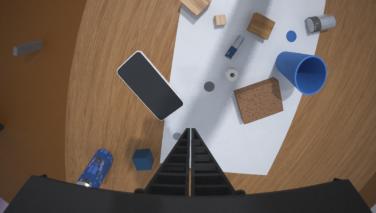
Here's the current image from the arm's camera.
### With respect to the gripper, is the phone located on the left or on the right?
left

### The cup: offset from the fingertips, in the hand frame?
22.3 cm right / 0.1 cm up / 21.3 cm forward

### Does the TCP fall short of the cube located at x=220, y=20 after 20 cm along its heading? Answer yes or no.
yes

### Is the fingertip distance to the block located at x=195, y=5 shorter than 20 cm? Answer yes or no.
no

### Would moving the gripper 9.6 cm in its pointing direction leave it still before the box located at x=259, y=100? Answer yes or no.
yes

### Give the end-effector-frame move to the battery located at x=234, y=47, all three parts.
8.2 cm right / 3.4 cm up / 25.2 cm forward

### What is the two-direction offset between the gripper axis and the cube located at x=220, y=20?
5.2 cm right / 8.4 cm up

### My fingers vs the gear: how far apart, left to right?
8.1 cm right

